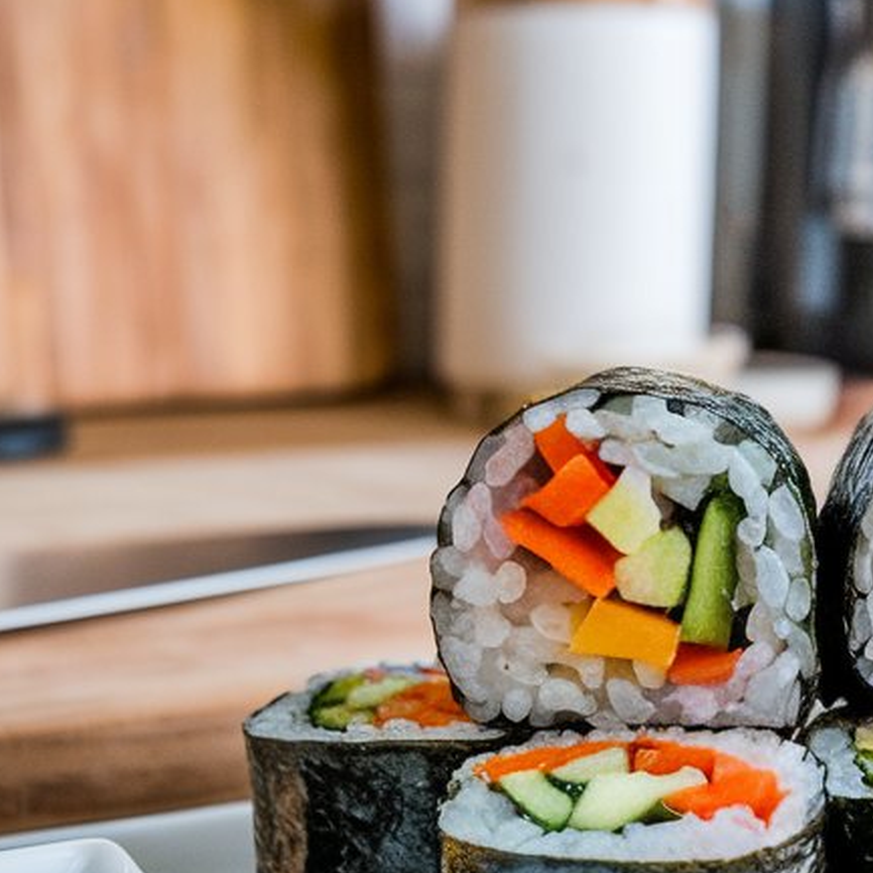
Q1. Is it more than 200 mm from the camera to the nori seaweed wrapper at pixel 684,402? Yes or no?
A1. yes

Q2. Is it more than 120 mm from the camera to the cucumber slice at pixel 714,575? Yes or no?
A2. yes

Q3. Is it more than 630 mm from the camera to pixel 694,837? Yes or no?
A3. no

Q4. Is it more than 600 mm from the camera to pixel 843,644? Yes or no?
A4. no

